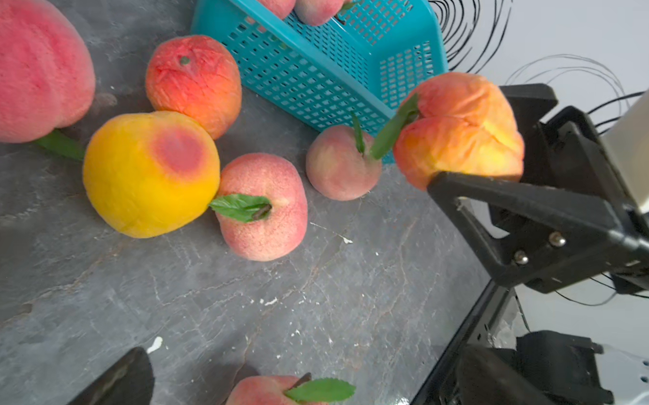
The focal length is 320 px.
The z-distance from the camera to the spot at (389, 278) is 43 centimetres.
The estimated depth of the spot at (209, 320) from the camera is 25 centimetres.
The front-to-back separation from the spot at (500, 380) back to the spot at (135, 108) is 15 centimetres.
Relative to the camera, the spot at (494, 346) sits at a depth of 57 centimetres.
The spot at (33, 403) sits 17 centimetres from the camera.
